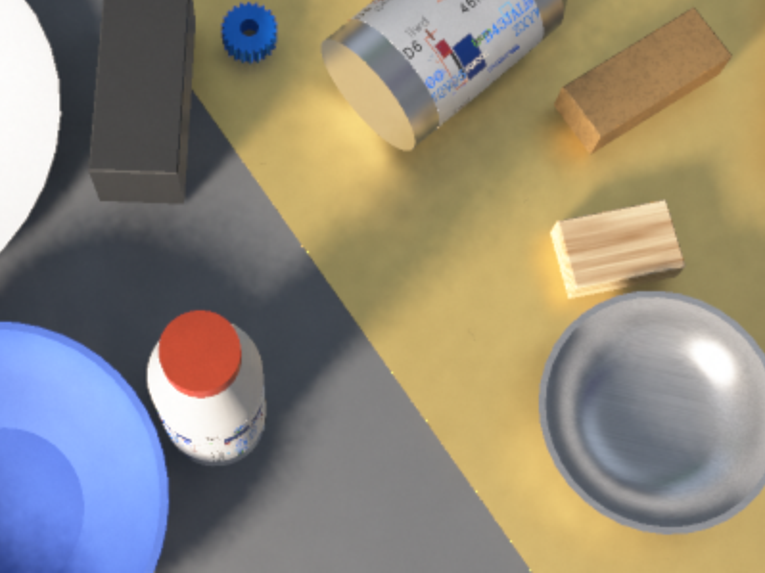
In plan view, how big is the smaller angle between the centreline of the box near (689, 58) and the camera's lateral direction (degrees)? around 33 degrees
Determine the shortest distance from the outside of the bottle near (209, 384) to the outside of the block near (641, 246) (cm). around 15 cm
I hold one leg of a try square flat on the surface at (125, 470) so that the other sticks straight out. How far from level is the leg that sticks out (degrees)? around 55 degrees
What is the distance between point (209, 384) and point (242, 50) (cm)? around 22 cm
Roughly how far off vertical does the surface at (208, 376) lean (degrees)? around 89 degrees
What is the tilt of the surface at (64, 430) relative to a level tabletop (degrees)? around 25 degrees
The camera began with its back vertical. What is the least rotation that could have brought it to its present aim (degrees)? around 75 degrees
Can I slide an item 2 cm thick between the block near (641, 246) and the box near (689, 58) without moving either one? yes
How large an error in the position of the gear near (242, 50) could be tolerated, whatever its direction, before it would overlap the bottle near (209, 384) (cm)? around 15 cm
